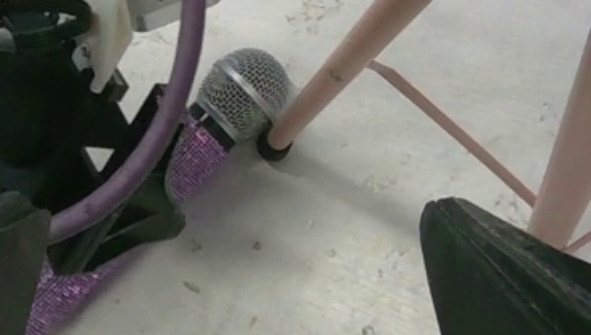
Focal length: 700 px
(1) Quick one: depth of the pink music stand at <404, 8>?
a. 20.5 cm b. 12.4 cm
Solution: a
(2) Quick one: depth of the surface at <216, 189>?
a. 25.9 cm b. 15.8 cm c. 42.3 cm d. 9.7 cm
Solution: c
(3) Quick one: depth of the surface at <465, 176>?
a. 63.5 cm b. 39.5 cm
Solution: b
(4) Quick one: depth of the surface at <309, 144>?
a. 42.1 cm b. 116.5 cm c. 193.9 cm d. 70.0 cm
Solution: a
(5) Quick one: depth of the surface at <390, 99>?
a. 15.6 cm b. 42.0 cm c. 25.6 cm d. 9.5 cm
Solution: b
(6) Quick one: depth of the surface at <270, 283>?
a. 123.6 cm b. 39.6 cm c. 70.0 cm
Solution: b
